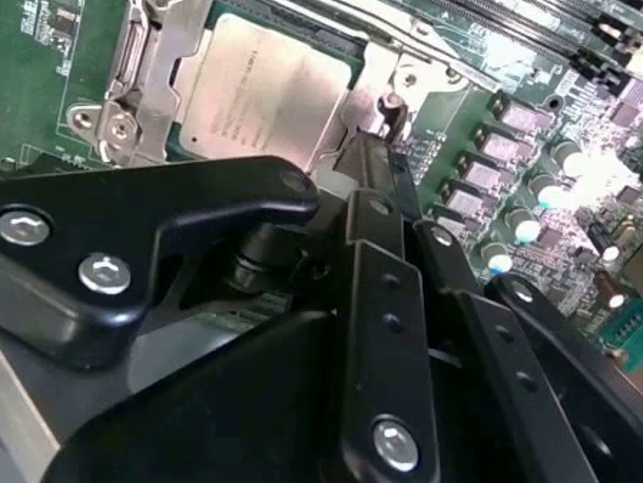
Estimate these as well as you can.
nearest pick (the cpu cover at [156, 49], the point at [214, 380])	the point at [214, 380]
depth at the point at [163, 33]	14.5 centimetres
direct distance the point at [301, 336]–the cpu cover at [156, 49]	10.0 centimetres
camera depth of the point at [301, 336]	8.4 centimetres
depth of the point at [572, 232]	18.8 centimetres
